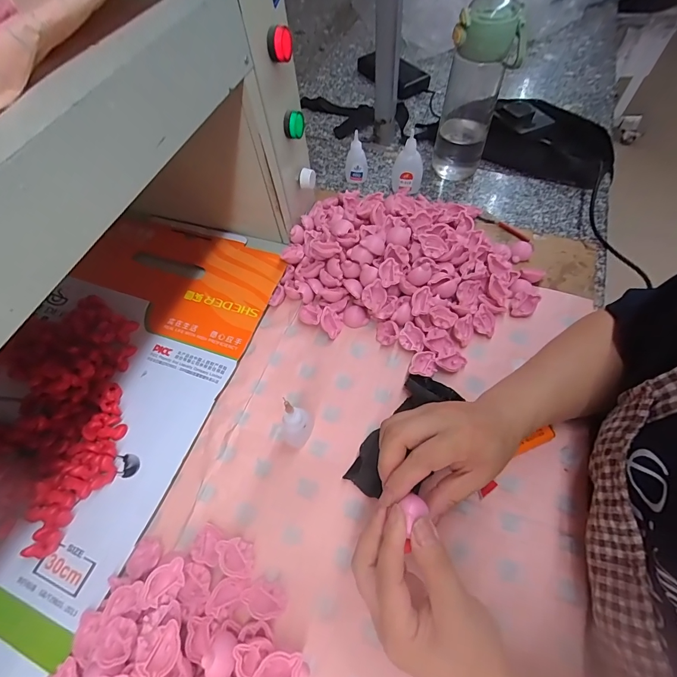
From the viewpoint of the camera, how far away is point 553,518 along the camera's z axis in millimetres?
326

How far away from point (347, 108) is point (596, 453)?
664 millimetres

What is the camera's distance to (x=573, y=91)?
62.5 cm

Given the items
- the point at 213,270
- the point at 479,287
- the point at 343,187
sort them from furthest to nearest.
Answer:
1. the point at 343,187
2. the point at 213,270
3. the point at 479,287

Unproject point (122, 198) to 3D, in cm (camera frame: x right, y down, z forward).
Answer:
(-14.4, -9.3, 24.1)

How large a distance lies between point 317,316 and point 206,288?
0.154 meters

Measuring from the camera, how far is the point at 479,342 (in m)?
0.419

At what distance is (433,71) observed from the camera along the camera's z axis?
2.171 feet

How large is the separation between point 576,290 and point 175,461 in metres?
0.497

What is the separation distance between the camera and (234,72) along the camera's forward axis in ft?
0.990

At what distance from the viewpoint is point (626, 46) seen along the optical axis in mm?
1019

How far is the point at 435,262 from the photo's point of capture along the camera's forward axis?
1.384 feet

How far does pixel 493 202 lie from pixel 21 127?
53.1 centimetres

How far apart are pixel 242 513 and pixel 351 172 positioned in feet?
1.589

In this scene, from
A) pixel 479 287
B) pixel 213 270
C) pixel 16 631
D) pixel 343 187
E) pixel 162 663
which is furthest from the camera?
pixel 343 187

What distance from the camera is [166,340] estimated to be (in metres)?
0.430

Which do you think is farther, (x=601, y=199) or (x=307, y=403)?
(x=601, y=199)

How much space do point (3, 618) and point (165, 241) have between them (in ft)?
1.383

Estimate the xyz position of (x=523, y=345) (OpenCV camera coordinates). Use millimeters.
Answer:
(212, 8, 415)

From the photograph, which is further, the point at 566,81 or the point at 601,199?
the point at 566,81

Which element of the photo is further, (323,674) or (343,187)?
(343,187)

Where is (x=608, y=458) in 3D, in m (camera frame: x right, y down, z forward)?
(0.200, 0.089, 0.268)

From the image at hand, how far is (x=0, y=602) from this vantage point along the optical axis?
30.6 centimetres
